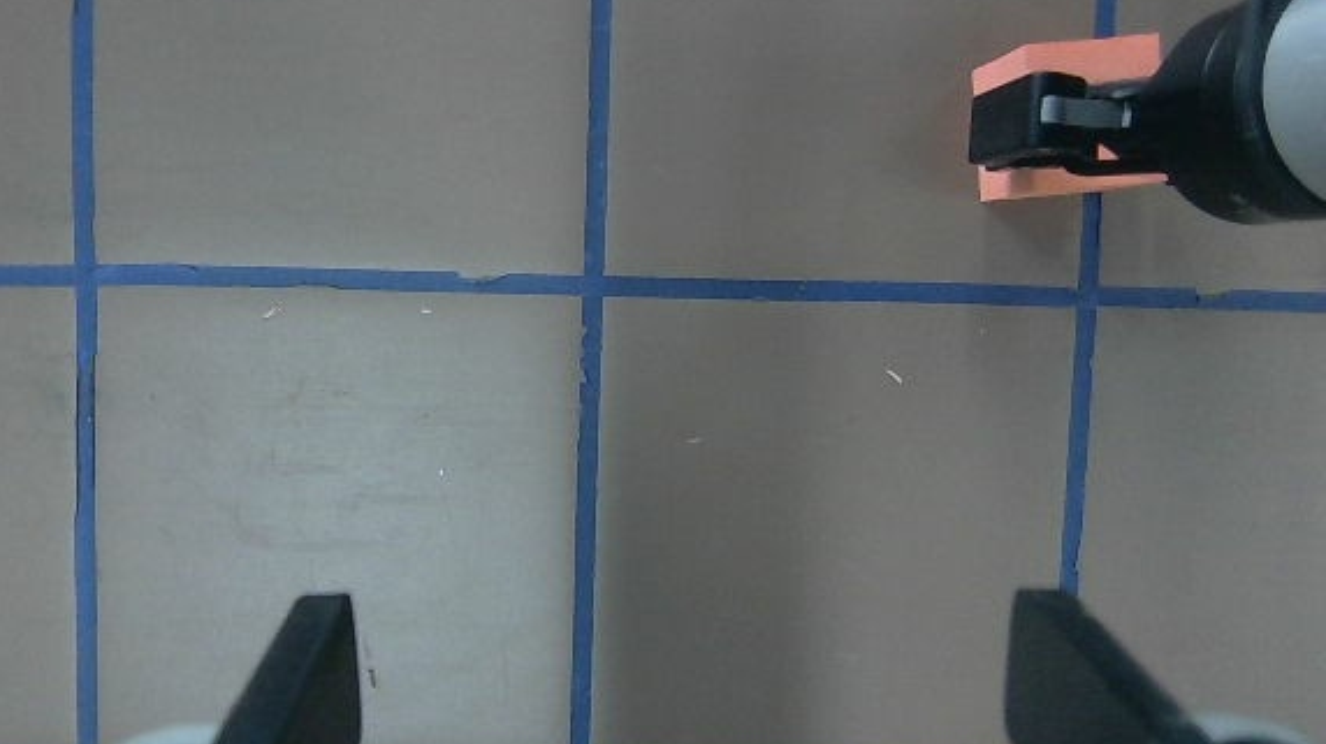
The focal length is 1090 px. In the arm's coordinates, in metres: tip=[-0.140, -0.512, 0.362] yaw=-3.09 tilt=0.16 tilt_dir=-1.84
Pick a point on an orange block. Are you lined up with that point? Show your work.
Orange block: at (1097, 59)
Where the gripper would land: (606, 393)
Error right in the image ≈ 0.207 m
Error up in the image ≈ 0.144 m
Image right, in the arm's axes = (cos(yaw), sin(yaw)) = (cos(-3.09), sin(-3.09)) = (-0.999, -0.052)
Image up, in the arm's axes = (-sin(yaw), cos(yaw)) = (0.052, -0.999)
Move = error right × image right + error up × image up = 0.207 × (-0.999, -0.052) + 0.144 × (0.052, -0.999) = (-0.199, -0.155) m
Goal = tip + move = (-0.140, -0.512) + (-0.199, -0.155) = (-0.339, -0.667) m
Length of the move = √((-0.199)² + (-0.155)²) = 0.252 m
Lined up (within 0.02 m)? 0.252 ≥ 0.02, so no
